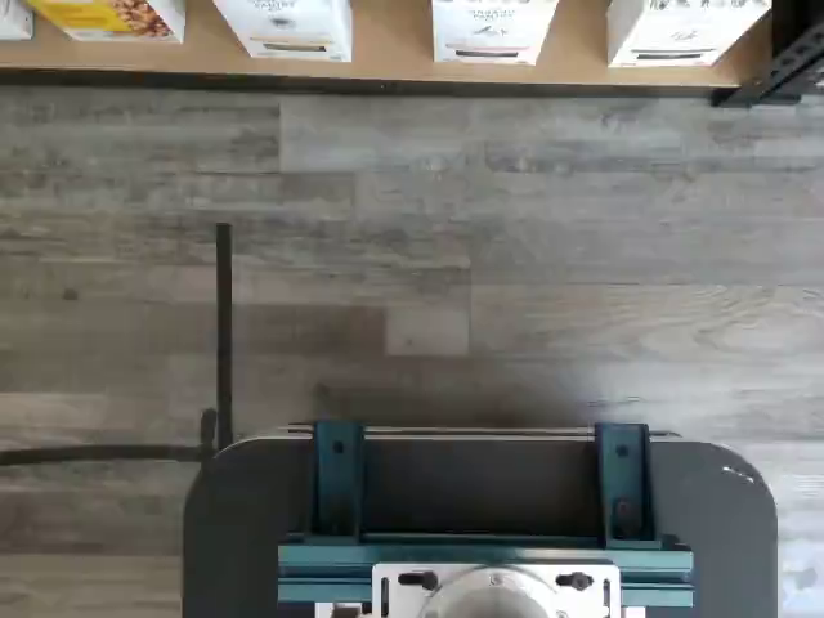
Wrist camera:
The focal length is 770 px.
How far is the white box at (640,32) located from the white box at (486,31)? 6.2 inches
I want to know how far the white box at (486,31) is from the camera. 32.0 inches
